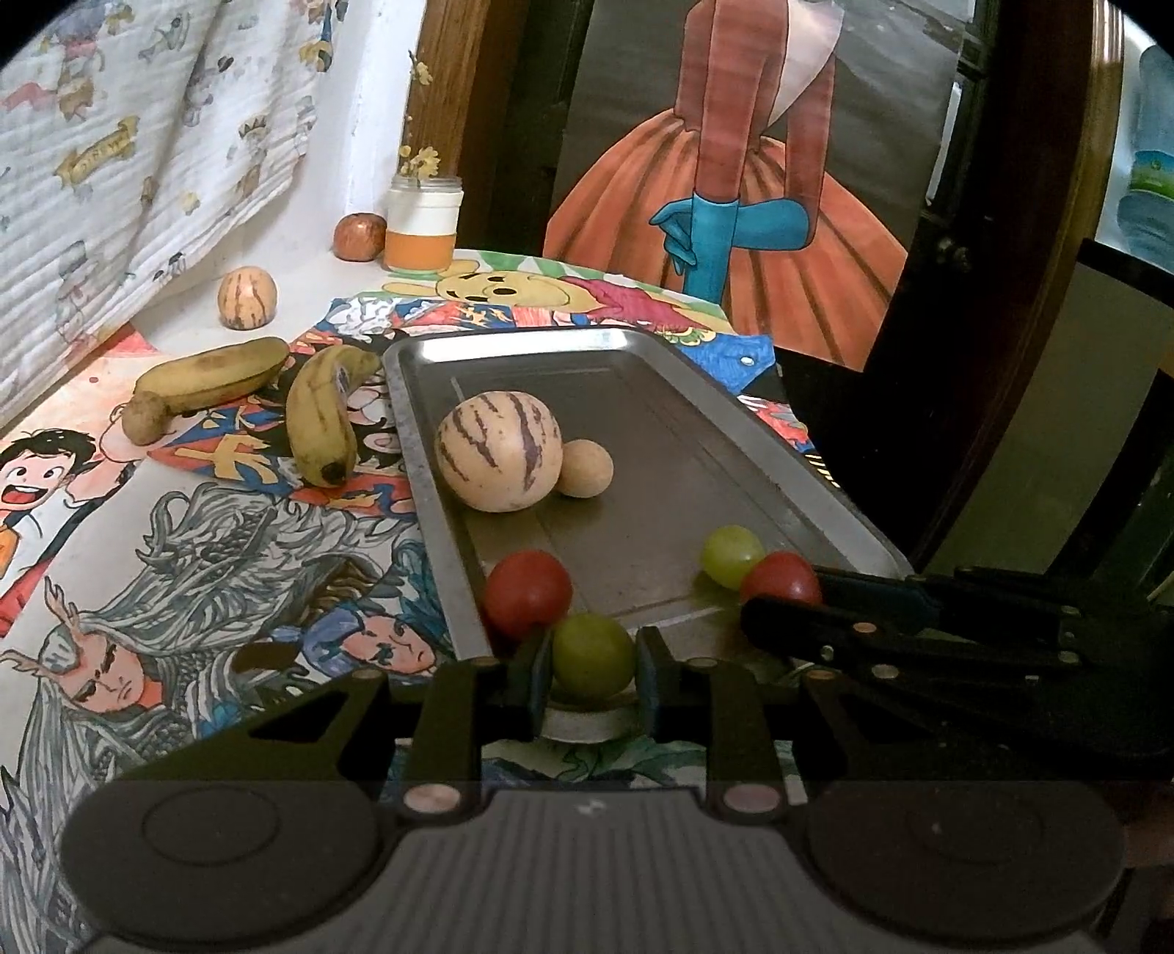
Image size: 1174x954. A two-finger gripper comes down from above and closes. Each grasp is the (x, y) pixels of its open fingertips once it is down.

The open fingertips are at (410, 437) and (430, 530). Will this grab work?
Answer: No

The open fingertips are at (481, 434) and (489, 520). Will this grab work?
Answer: Yes

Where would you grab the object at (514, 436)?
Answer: [[404, 478], [585, 471]]

